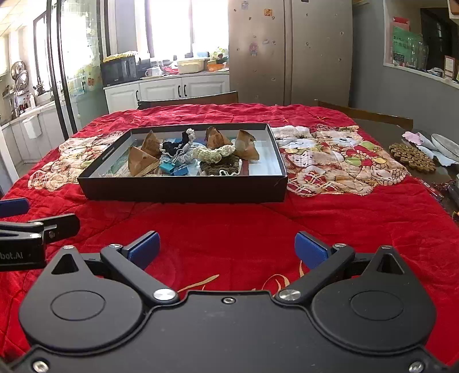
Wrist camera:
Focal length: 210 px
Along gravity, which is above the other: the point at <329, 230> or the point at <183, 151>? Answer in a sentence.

It's the point at <183, 151>.

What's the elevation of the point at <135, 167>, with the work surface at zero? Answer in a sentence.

Its height is 22 millimetres.

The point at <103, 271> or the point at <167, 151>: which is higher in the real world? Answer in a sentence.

It's the point at <103, 271>.

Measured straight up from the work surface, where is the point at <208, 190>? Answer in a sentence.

It's 20 millimetres up.

